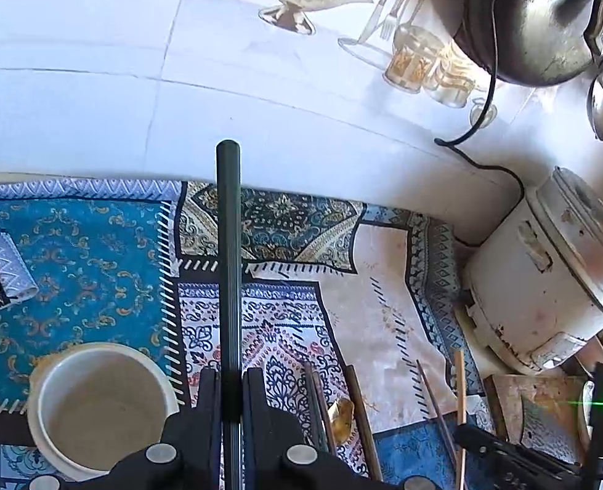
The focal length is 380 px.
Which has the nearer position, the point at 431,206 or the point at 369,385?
the point at 369,385

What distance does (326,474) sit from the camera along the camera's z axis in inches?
2.46

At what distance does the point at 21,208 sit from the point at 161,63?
221 mm

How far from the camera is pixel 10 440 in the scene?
0.648 ft

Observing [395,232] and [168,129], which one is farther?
[395,232]

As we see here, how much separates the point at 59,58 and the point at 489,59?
42.1 cm

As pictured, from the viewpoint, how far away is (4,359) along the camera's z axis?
237mm

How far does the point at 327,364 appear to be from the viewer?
385 millimetres

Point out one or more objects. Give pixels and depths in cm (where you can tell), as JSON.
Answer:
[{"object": "dark green chopstick", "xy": [229, 271]}, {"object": "white cup", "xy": [101, 412], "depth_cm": 20.7}]

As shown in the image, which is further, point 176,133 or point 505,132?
point 505,132

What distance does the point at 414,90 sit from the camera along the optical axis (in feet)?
1.300

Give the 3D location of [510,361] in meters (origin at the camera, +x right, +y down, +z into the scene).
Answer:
(0.332, 0.165, 0.503)

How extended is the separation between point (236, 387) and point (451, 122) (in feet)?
1.465

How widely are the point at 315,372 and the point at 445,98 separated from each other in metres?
0.347

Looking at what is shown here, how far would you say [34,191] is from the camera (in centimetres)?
32.3

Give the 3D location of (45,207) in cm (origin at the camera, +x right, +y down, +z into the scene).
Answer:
(-27.8, -4.9, 34.9)

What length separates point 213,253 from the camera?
427mm

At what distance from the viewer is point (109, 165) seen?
364 millimetres
